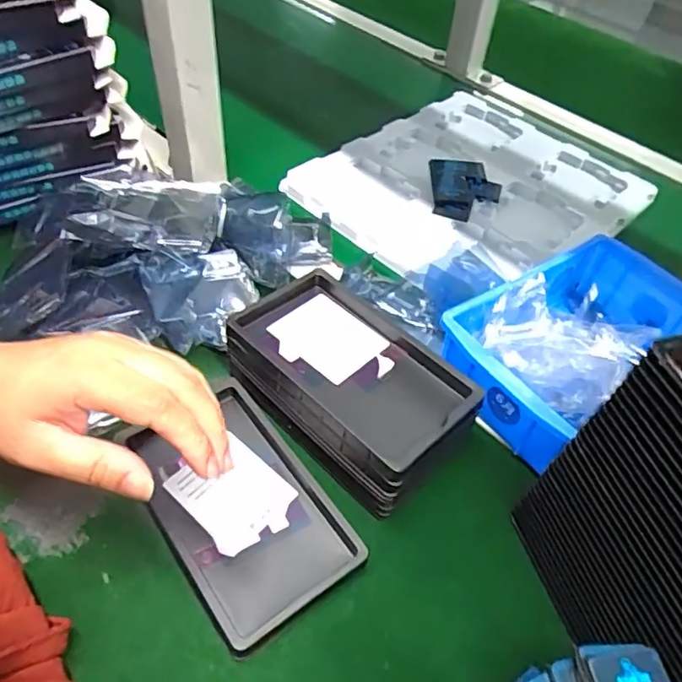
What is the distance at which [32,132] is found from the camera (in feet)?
1.50

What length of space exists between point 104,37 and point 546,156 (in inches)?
19.03

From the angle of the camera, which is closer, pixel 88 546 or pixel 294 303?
pixel 88 546

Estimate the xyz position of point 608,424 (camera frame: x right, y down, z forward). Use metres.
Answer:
(0.131, 0.041, 0.276)

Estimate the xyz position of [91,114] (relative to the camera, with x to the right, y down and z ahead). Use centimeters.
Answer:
(-20.9, -19.0, 47.3)

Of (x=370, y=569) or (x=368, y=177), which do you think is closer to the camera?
(x=370, y=569)

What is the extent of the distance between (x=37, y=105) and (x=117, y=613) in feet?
1.23

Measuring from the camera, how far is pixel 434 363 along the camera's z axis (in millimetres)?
387

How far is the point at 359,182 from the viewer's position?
0.62 meters

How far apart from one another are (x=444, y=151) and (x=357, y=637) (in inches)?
21.41

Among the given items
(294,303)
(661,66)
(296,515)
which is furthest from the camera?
(661,66)

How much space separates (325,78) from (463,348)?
0.56m

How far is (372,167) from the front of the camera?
0.63 m

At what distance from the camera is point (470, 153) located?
2.167 ft

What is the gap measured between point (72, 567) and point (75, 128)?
348 millimetres

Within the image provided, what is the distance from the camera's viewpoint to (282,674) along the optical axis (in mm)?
302

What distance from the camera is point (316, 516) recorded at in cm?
35.4

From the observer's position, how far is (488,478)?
39.4 cm

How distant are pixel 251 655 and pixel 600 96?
1075 millimetres

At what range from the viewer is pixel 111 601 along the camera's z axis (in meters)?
0.32

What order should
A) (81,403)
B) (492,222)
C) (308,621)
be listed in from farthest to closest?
(492,222) → (308,621) → (81,403)

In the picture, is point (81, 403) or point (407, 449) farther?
point (407, 449)

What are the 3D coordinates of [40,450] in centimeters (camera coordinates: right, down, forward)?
(-13.0, 4.7, 24.5)
